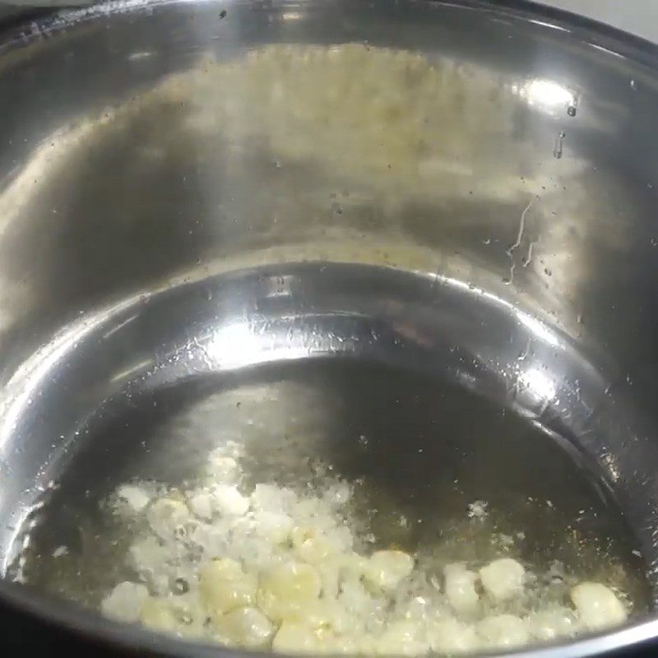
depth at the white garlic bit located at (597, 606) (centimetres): 29.9
